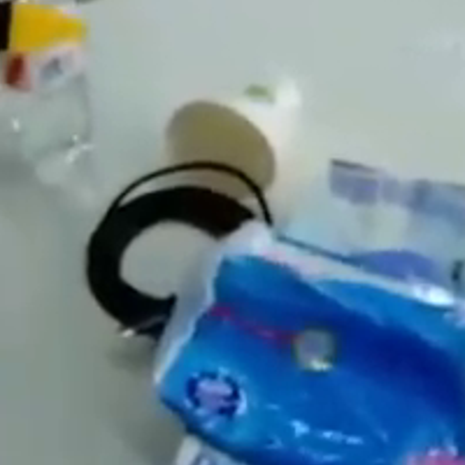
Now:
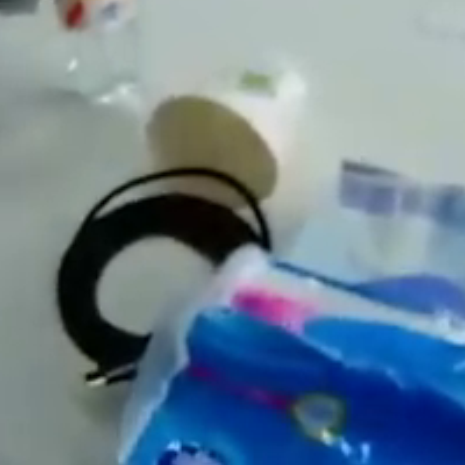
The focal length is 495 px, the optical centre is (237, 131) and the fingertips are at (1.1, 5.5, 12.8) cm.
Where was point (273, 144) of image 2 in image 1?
[274, 144]
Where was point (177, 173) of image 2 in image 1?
[191, 167]
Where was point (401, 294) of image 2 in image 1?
[383, 264]
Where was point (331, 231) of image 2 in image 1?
[323, 214]
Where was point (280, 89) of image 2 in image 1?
[278, 98]
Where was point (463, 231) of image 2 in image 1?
[434, 218]
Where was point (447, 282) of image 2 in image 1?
[421, 257]
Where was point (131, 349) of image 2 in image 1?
[156, 309]
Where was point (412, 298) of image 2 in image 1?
[392, 268]
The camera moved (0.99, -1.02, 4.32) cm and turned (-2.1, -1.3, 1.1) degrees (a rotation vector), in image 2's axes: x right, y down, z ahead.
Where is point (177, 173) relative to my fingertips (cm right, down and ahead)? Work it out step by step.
Same point in image 1: (191, 167)
Lens distortion: small
With the camera's turn undone = (191, 167) rotated by (2.1, 1.3, -1.1) degrees = (203, 150)
Shift in x = 203 - 177 = 26 px
Pixels from centre = 203 - 237 = -34 px
Depth = (focal length × move right - pixels from centre × move ahead) / shift = (495 × 0.99 - (-34) × 4.32) / 26 = (490.05 - (-146.88)) / 26 = 636.93 / 26 = 24.5 cm
Right of the camera = (x - centre x) × depth / focal length = (177 - 237) × 24.5 / 495 = -3.0 cm
Down from the camera = (y - centre y) × depth / focal length = (173 - 131) × 24.5 / 495 = 2.1 cm
Offset = (right, down, depth) - fingertips = (-3.0, 2.1, 24.5) - (1.1, 5.5, 12.8) = (-4.1, -3.4, 11.7) cm
Between the fingers? no
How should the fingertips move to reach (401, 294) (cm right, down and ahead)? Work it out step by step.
Same point in image 1: (383, 264)
Lens distortion: large, but it mostly cancels out here
With the camera's turn undone = (383, 264) rotated by (2.1, 1.3, -1.1) degrees = (396, 243)
Shift in y = 243 - 294 = -51 px
Pixels from centre = 243 - 131 = 112 px
Depth = (focal length × move down - pixels from centre × move ahead) / shift = (495 × (-1.02) - 112 × 4.32) / (-51) = (-504.9 - 483.84) / (-51) = -988.74 / (-51) = 19.4 cm
Right of the camera ≈ 6.9 cm
Down from the camera ≈ 6.9 cm
Offset = (right, down, depth) - fingertips = (6.9, 6.9, 19.4) - (1.1, 5.5, 12.8) = (5.8, 1.4, 6.6) cm
Between the fingers? no
